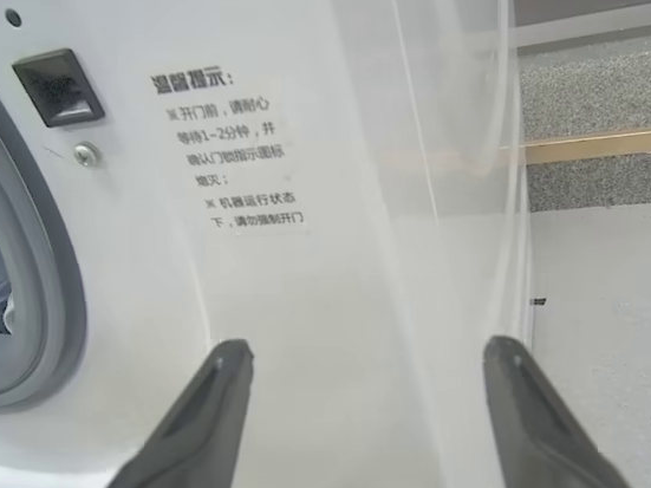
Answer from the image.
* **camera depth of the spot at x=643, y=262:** 28 inches.
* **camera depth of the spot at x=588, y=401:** 23 inches.
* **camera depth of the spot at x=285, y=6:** 5 inches.
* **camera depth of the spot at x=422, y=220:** 7 inches.
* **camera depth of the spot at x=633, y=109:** 31 inches.
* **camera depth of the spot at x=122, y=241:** 9 inches.
